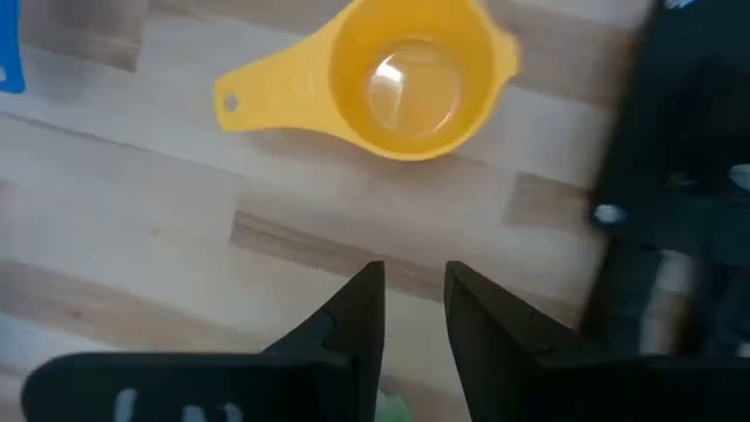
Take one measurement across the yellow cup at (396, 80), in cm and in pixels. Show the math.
Actual size ≈ 14.0 cm
Edges: (218, 80), (506, 80)
Apparent size = 506 - 218 = 288 px
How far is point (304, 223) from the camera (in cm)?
23.3
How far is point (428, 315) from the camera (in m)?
0.234
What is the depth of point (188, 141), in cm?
23.3
